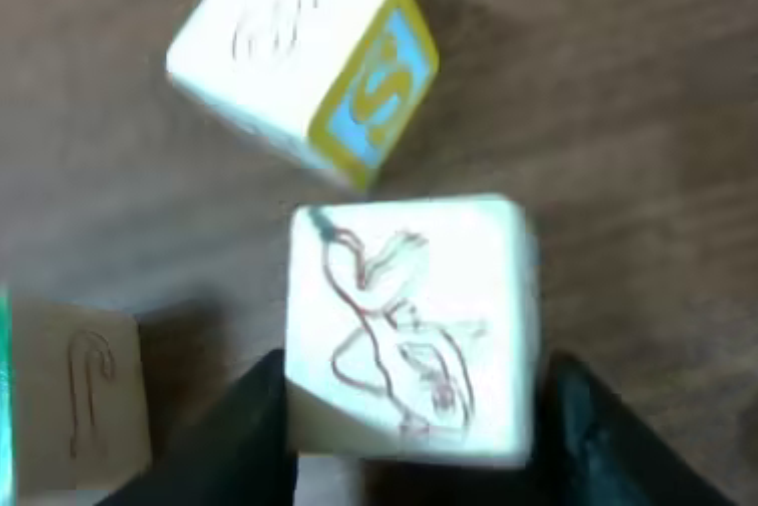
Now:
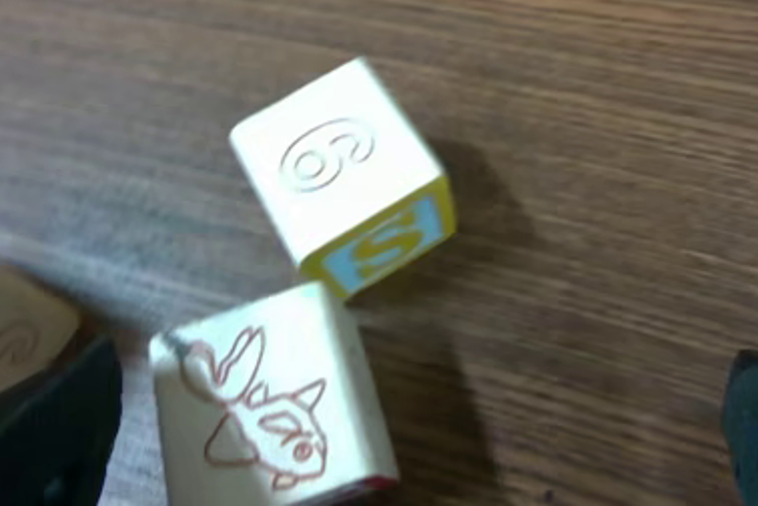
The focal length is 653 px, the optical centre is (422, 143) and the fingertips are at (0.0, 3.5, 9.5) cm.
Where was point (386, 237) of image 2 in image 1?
[377, 83]
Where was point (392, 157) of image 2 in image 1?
out of view
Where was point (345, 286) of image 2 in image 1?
[364, 161]
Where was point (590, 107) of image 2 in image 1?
out of view
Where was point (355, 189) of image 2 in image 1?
[323, 36]
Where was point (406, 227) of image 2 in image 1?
[391, 64]
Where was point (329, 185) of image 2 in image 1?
[295, 46]
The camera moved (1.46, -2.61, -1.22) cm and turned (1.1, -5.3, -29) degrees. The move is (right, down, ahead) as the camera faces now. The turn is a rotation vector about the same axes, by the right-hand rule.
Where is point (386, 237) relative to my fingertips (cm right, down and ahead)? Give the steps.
In image 1: (377, 83)
Lens distortion: small
Corrected for the turn = (377, 83) rotated by (-1.1, 5.3, 29) degrees = (467, 96)
Parallax in y = 96 − 237 = -141 px
Pixels from centre = 96 − 143 = -47 px
Depth = (focal length × move down − pixels from centre × move ahead) / parallax = (653 × (-2.61) − (-47) × (-1.22)) / (-141) = (-1704.33 − 57.34) / (-141) = -1761.67 / (-141) = 12.5 cm
Right of the camera = (x − centre x) × depth / focal length = (386 − 422) × 12.5 / 653 = -0.7 cm
Down from the camera = (y − centre y) × depth / focal length = (237 − 143) × 12.5 / 653 = 1.8 cm
Offset = (right, down, depth) − fingertips = (-0.7, 1.8, 12.5) − (0.0, 3.5, 9.5) = (-0.7, -1.7, 3.0) cm
If I closed now, would that point be between the fingertips? no
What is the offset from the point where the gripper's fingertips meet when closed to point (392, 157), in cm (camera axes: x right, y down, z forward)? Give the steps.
In image 1: out of view, so can't triangulate
Depth ≈ 11.7 cm
Right of the camera = (x − centre x) × depth / focal length = (392 − 422) × 11.7 / 653 = -0.5 cm
Down from the camera = (y − centre y) × depth / focal length = (157 − 143) × 11.7 / 653 = 0.3 cm
Offset = (right, down, depth) − fingertips = (-0.5, 0.3, 11.7) − (0.0, 3.5, 9.5) = (-0.5, -3.2, 2.2) cm
If I closed now, would that point be between the fingertips? no
